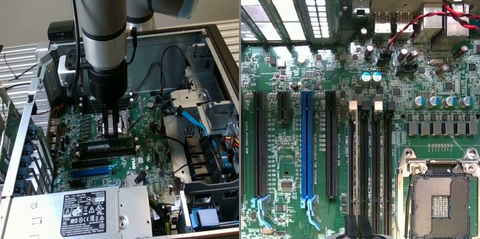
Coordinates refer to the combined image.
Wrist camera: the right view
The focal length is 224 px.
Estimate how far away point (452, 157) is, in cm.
19.4
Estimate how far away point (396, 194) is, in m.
0.194
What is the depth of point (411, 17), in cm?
17.9
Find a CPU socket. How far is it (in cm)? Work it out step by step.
Pixel: (440, 207)
Opposite edges: (411, 207), (468, 207)
Size in pixels = 468 - 411 = 57 px
True size ≈ 5.0 cm
Distance = focal length × true size / size in pixels = 224 × 5.0 / 57 = 19.6 cm
